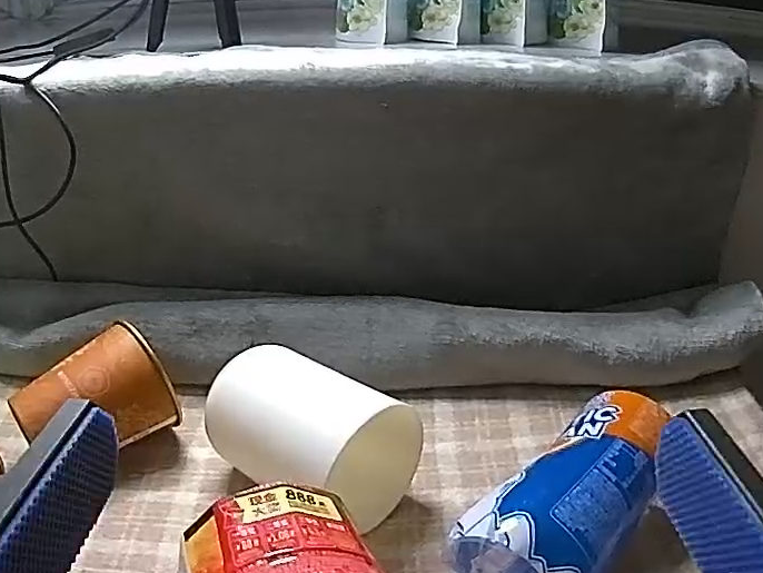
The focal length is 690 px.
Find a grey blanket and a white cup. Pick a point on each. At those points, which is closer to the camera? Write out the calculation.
Grey blanket: pixel (15, 327), depth ≈ 43.9 cm
White cup: pixel (279, 413), depth ≈ 31.7 cm
Compare the depths: 31.7 < 43.9
Closer: white cup
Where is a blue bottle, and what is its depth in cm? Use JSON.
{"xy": [533, 549], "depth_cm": 23.9}
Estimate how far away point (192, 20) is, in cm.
51.7
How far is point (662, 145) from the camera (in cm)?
43.6
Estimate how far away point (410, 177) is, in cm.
44.2
